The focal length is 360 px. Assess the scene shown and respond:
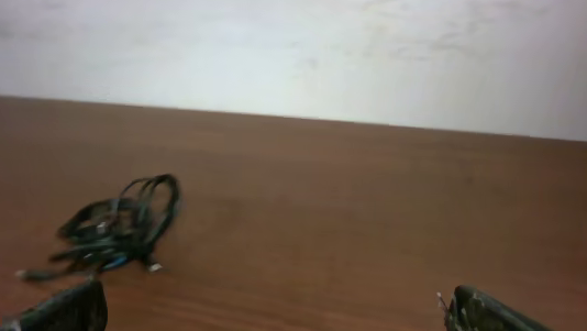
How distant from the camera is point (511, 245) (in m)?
0.361

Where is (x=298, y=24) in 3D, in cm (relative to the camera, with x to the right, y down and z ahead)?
(0.7, -22.2, 56.5)

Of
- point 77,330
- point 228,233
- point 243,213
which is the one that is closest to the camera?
point 77,330

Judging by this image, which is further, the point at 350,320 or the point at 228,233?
the point at 228,233

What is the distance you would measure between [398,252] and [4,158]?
535 mm

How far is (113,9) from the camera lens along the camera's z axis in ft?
1.953

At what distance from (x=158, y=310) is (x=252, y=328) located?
0.077m

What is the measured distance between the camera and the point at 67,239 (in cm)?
33.5

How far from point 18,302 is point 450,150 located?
549 mm

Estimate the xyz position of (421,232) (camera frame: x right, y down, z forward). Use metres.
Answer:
(0.133, 0.070, 0.375)

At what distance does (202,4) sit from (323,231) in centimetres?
42.3

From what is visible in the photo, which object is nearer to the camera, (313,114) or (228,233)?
(228,233)

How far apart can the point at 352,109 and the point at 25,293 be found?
0.509 metres

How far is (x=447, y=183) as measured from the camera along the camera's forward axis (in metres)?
0.462

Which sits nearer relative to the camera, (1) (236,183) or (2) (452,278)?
(2) (452,278)

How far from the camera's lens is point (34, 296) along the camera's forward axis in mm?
288

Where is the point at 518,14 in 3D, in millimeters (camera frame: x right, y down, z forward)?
(318, -213, 515)

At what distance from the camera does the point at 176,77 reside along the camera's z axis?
640 mm

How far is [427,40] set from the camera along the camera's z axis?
54.9 centimetres

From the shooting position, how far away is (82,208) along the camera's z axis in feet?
1.286

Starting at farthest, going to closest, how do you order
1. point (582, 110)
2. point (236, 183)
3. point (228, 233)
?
point (582, 110), point (236, 183), point (228, 233)

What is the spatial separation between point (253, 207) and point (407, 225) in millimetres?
169

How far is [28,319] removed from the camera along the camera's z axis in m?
0.066
